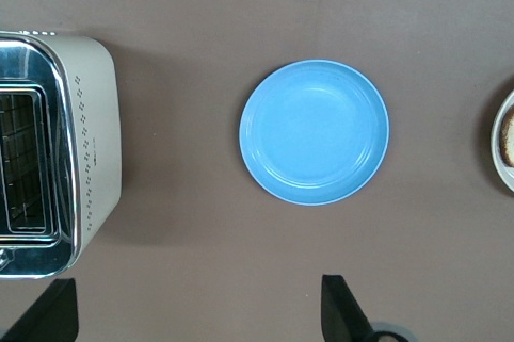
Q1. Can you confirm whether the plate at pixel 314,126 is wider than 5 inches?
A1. Yes

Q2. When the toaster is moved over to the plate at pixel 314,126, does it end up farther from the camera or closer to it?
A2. Farther

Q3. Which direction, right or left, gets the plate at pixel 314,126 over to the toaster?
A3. Left

